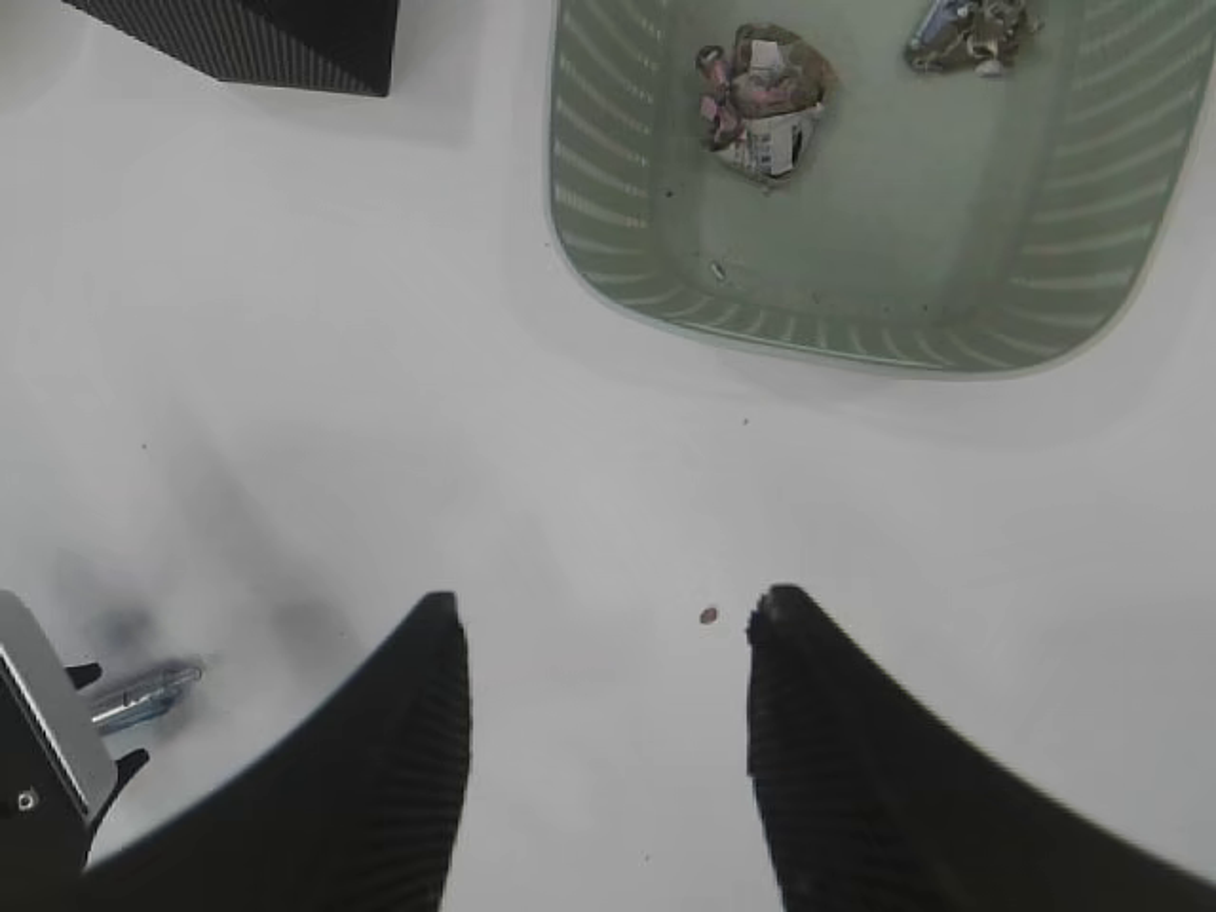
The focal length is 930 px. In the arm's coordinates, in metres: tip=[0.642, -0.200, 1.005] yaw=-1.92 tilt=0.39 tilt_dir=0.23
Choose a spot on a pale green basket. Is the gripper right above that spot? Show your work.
Pale green basket: at (981, 255)
Where the gripper would land: (721, 429)
Error right in the picture ≈ 0.085 m
Error up in the picture ≈ 0.060 m
Picture right, in the arm's axes = (cos(yaw), sin(yaw)) = (cos(-1.92), sin(-1.92)) = (-0.342, -0.940)
Picture up, in the arm's axes = (-sin(yaw), cos(yaw)) = (0.940, -0.342)
Move = error right · picture right + error up · picture up = 0.085 · (-0.342, -0.940) + 0.060 · (0.940, -0.342) = (0.027, -0.100) m
New position = tip + move = (0.642, -0.200) + (0.027, -0.100) = (0.669, -0.300) m
Length of the move = √(0.027² + (-0.100)²) = 0.104 m
Lined up (within 0.02 m)? 0.104 ≥ 0.02, so no
